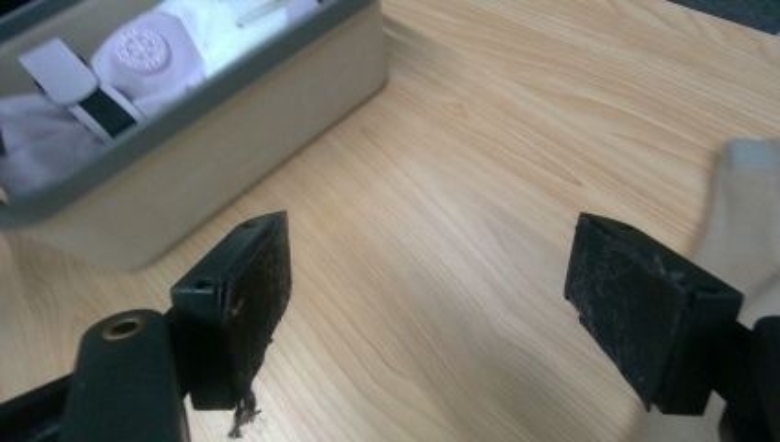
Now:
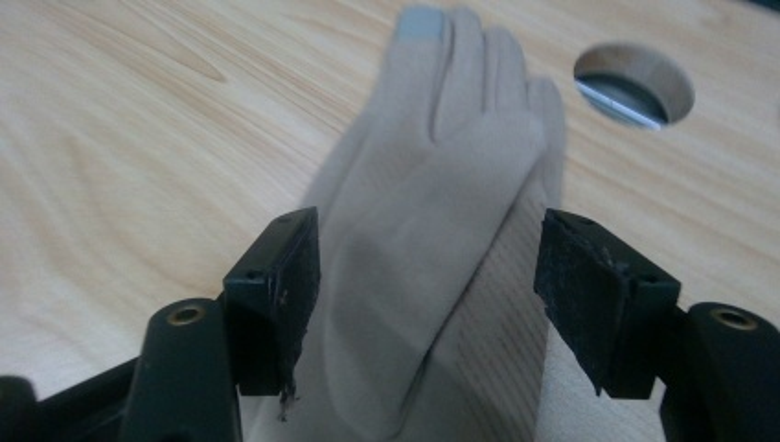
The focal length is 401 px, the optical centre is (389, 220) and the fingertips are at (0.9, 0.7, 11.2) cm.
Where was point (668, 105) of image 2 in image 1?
out of view
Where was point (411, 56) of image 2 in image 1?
[754, 186]
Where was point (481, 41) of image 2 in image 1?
out of view
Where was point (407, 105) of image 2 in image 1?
[759, 225]
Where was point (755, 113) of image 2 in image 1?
out of view
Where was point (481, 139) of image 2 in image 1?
out of view
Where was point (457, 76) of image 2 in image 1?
out of view
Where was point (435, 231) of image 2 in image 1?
out of view
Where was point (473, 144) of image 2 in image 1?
out of view
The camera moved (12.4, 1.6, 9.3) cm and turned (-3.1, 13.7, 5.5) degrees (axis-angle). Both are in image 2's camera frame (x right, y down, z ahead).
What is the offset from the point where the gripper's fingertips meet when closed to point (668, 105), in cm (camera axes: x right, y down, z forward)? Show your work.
In image 1: out of view, so can't triangulate
Depth by eye ~ 16.9 cm
Right of the camera ~ 11.9 cm
Down from the camera ~ -4.9 cm
From the fingertips = (right, down, depth) - fingertips = (11.9, -4.9, 16.9) - (0.9, 0.7, 11.2) = (11.0, -5.6, 5.7) cm
Would the fingertips close on that exact spot? no
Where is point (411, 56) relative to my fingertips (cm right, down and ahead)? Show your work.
In image 1: (754, 186)
Lens distortion: small
Without the rotation = (754, 186) rotated by (3.1, -13.7, -5.5) degrees = (605, 146)
Disparity in x = 605 - 411 = 194 px
Pixels from centre = 605 - 389 = 216 px
Depth = (focal length * move right - pixels from centre * move ahead) / disparity = (401 * 12.4 - 216 * 9.3) / 194 = (4972.4 - 2008.8) / 194 = 2963.6 / 194 = 15.3 cm
Right of the camera = (x - centre x) * depth / focal length = (411 - 389) * 15.3 / 401 = 0.8 cm
Down from the camera = (y - centre y) * depth / focal length = (56 - 220) * 15.3 / 401 = -6.3 cm
From the fingertips = (right, down, depth) - fingertips = (0.8, -6.3, 15.3) - (0.9, 0.7, 11.2) = (-0.1, -7.0, 4.1) cm
Would the fingertips close on that exact spot? no
